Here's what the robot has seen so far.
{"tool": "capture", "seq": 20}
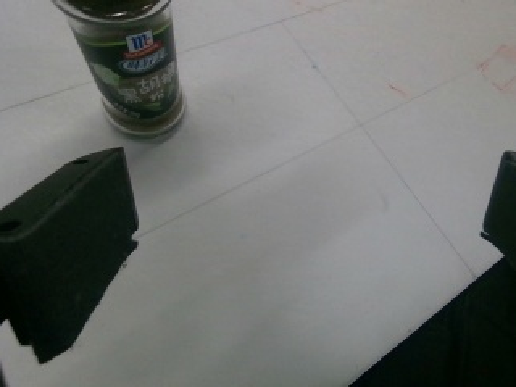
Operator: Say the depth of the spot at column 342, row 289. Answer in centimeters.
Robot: 17 centimetres
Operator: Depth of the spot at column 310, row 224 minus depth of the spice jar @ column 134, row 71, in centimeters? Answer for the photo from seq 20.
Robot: 4 centimetres
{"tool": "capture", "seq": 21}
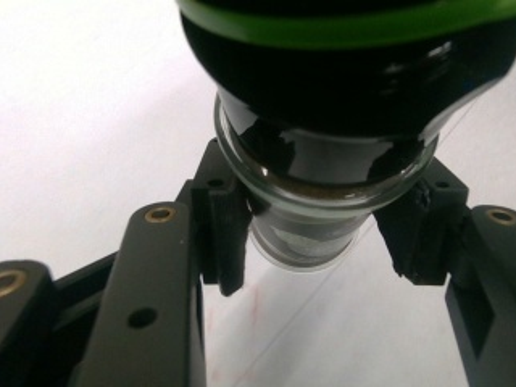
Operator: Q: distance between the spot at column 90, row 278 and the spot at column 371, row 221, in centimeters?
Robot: 16 centimetres
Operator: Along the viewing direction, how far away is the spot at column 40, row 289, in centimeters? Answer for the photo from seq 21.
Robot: 6 centimetres
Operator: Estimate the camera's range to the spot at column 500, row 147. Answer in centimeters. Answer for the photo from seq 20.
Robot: 21 centimetres
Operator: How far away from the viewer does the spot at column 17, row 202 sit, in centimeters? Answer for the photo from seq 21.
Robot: 21 centimetres
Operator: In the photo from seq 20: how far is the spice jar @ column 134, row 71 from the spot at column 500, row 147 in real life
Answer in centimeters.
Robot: 22 centimetres
